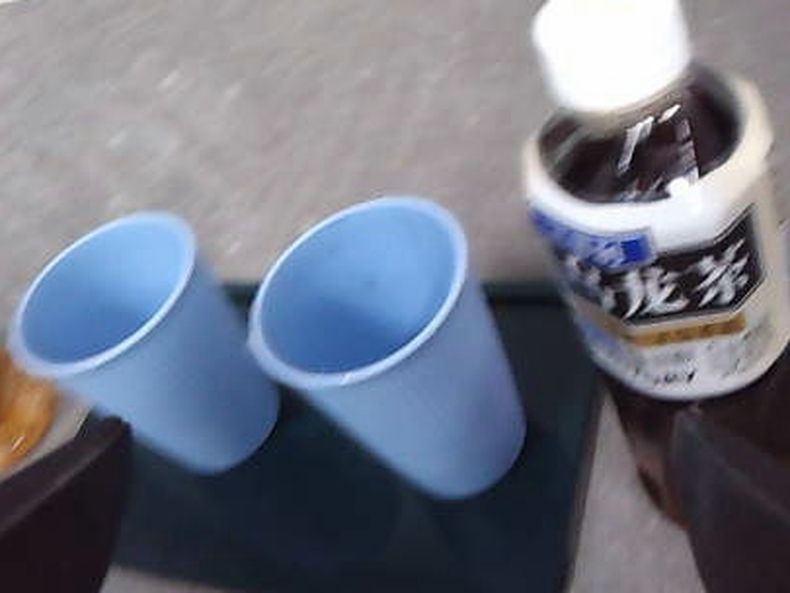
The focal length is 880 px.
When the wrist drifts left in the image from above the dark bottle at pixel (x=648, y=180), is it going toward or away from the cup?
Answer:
toward
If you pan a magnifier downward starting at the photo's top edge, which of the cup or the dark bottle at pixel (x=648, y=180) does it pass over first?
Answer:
the dark bottle
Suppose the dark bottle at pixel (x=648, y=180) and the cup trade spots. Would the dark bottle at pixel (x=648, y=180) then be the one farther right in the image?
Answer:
no
